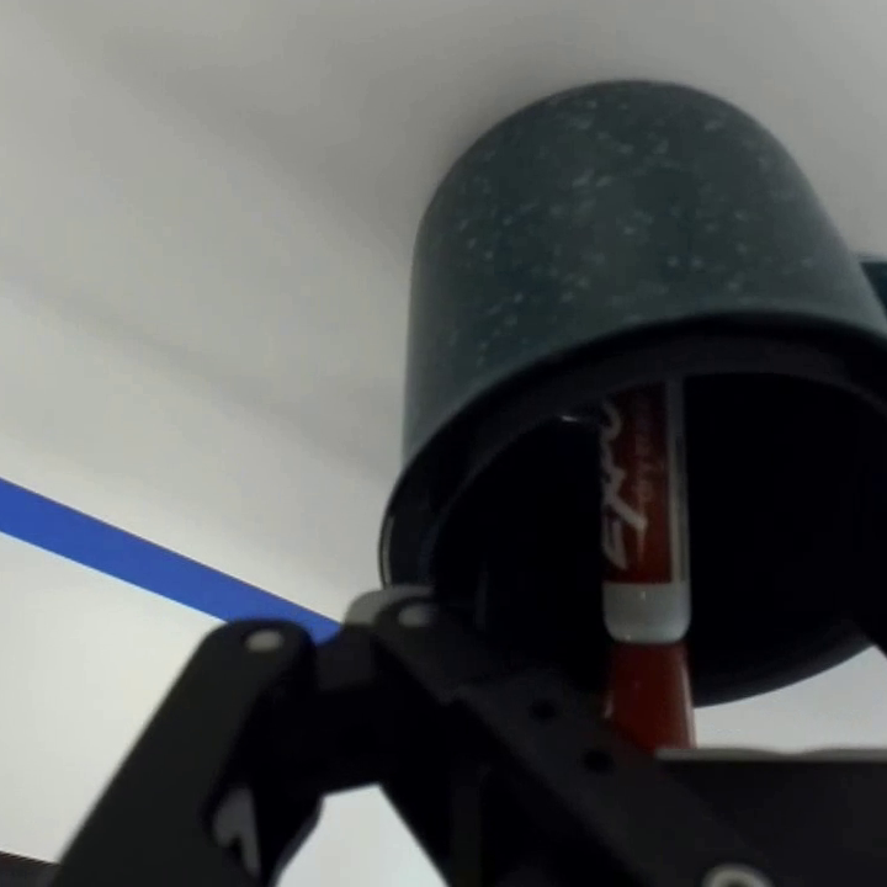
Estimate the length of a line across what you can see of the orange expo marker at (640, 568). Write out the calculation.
Real span ≈ 1.4 cm
Edge pixels: (605, 570), (687, 567)
Apparent span = √((687 - 605)² + (570 - 567)²) = 82 px
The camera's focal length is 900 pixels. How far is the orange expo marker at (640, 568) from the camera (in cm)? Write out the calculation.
Distance = focal length · real span / apparent span = 900 · 1.4 / 82 = 15.4 cm
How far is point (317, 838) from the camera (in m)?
0.447
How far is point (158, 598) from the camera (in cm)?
30.3
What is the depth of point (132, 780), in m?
0.089
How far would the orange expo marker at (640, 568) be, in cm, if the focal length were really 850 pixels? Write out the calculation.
Distance = focal length · real span / apparent span = 850 · 1.4 / 82 = 14.5 cm
